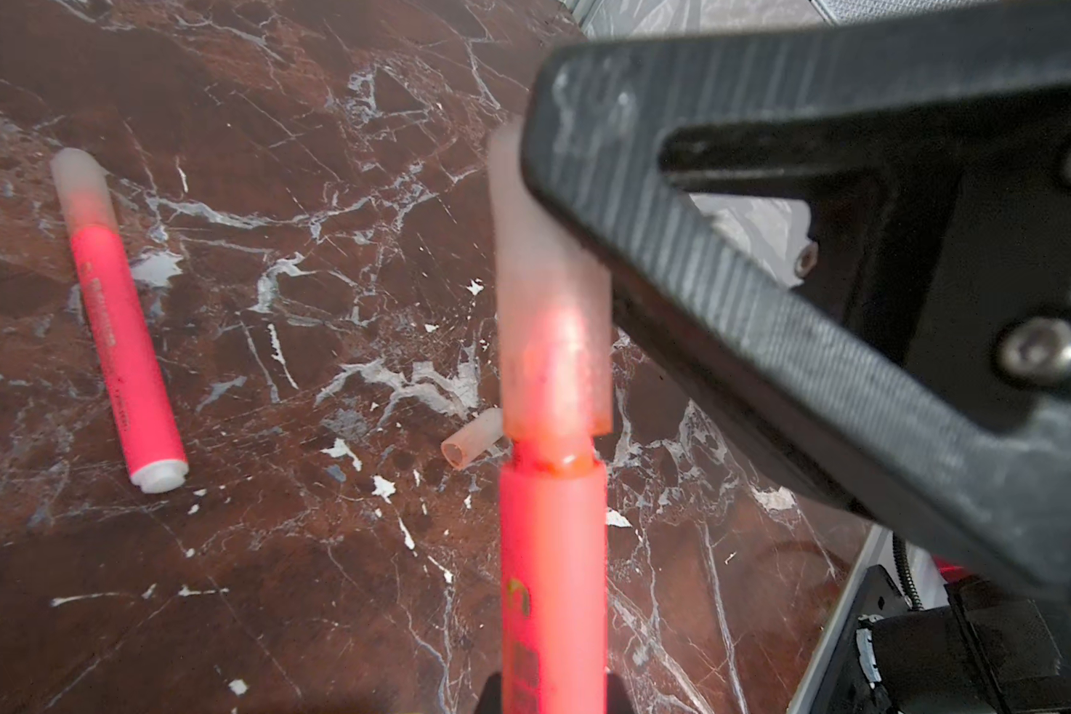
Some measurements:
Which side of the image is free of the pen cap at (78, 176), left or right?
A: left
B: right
B
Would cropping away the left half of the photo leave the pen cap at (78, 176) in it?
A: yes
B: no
B
